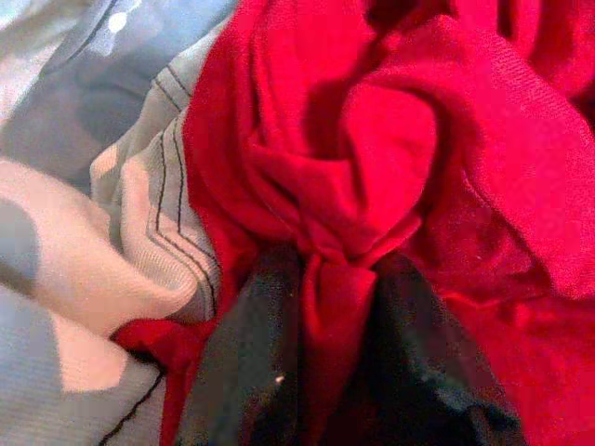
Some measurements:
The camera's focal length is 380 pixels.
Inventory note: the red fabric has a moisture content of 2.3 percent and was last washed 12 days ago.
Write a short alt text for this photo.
Dark gripper fingers pinch a bunched-up red cloth beside pale fabric with dark stitching.
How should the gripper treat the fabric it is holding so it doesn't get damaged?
Pinch firmly, lift slowly, avoid snagging.
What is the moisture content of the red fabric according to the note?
The red fabric's moisture content is 2.3 percent.
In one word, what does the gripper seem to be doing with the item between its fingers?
Grasping
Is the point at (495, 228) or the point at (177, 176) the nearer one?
The point at (495, 228).
